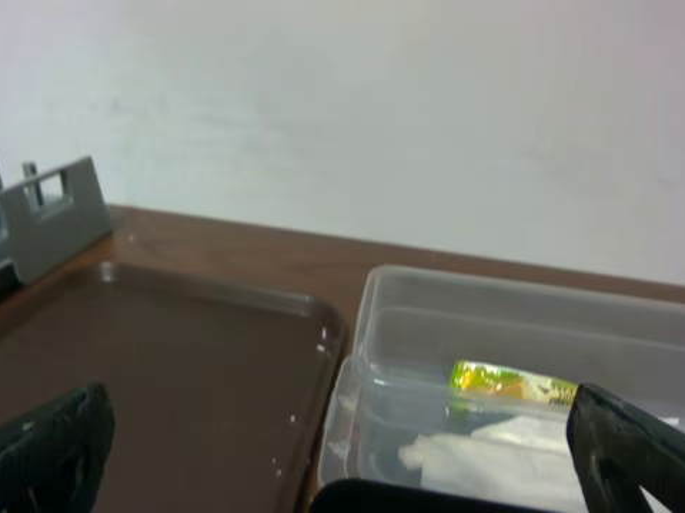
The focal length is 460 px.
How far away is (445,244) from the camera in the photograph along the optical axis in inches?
24.70

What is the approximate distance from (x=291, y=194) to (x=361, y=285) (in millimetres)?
181

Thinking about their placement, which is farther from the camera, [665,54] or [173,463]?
[665,54]

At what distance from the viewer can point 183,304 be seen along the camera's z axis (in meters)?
0.460

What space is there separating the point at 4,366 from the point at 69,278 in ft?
0.445

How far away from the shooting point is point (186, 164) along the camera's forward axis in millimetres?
641

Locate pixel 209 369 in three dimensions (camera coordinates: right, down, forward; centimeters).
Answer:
(-11.0, 9.3, 37.9)

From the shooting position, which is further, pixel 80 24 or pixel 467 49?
pixel 80 24

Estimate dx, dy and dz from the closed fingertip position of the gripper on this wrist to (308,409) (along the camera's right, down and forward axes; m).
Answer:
(-0.024, 0.082, 0.256)

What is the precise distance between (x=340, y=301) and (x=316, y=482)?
8.82 inches

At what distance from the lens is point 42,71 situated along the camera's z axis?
61.6 cm

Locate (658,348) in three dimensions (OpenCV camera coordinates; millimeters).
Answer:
(237, 69, 349)

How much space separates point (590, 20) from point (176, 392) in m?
0.552

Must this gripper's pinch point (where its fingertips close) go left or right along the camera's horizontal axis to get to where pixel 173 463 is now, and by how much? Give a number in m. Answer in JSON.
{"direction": "left", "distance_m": 0.107}

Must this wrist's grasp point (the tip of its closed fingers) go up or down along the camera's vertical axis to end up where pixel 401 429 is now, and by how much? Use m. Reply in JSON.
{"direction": "down", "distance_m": 0.091}

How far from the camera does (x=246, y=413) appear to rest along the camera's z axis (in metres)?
0.340

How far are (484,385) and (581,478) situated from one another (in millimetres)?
273

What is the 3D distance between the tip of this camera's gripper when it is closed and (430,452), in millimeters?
224

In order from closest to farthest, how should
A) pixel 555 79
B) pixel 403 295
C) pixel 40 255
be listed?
pixel 403 295 < pixel 40 255 < pixel 555 79

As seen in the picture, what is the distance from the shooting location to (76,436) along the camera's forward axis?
0.085 metres

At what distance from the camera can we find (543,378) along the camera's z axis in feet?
1.175

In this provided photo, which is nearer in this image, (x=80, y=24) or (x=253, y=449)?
(x=253, y=449)

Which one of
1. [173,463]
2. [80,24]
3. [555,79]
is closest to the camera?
[173,463]

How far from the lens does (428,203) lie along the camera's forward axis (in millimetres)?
607

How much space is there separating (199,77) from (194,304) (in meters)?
0.308

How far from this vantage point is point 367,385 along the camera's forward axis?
14.75 inches

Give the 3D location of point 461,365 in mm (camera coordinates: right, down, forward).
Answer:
(94, 86, 367)
